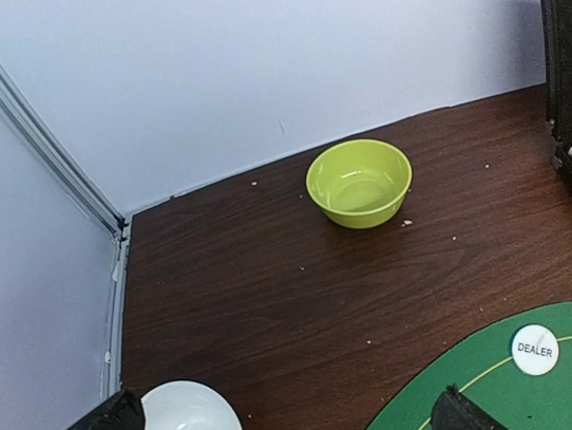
Seen from the camera, point [410, 139] lies at a depth of 0.460 meters.
From the viewpoint of this photo, point [70, 120] is 0.410 meters away.
The camera sees point [38, 208] at a depth of 0.388 meters.
When point [261, 280] and point [335, 78] are compared by distance to the camera, the closer is point [261, 280].
Measured from the camera, point [328, 291] is 0.351 meters away.
The distance separating point [335, 78] and point [410, 139] is roughly 0.131 meters.
The camera sees point [563, 194] at a depth of 0.336 meters.
The direct distance between point [328, 291] and point [70, 120] works out to 0.398 meters.
